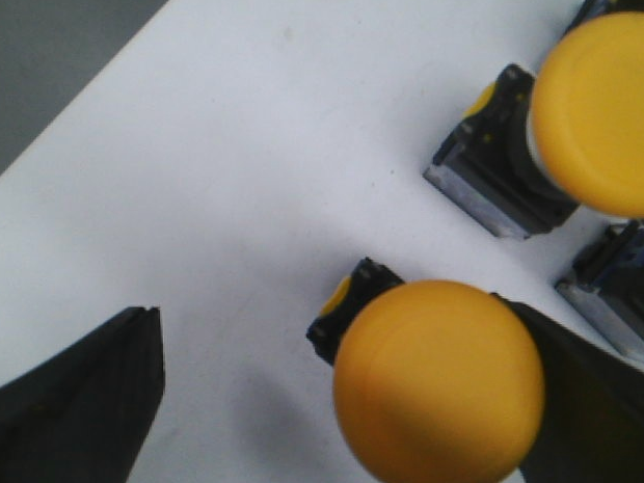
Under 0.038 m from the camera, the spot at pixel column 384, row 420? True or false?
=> False.
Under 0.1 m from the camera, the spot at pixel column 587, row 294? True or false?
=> False.
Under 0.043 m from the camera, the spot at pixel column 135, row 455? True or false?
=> False.
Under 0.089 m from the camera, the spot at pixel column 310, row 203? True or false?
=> False.
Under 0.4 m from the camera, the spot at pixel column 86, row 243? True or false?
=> True.
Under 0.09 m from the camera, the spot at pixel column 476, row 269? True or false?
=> False.
